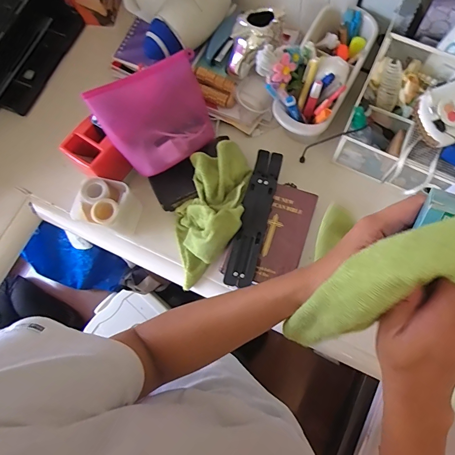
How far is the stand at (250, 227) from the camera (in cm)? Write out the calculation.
Endpoints: (272, 152), (236, 287)
Physical size: about 22.9 cm
Apparent size = sqrt((272 - 236)^2 + (287 - 152)^2) = 140 px
Focal length: about 340 px
Depth = focal length * physical size / apparent size = 340 * 22.9 / 140 = 55.6 cm
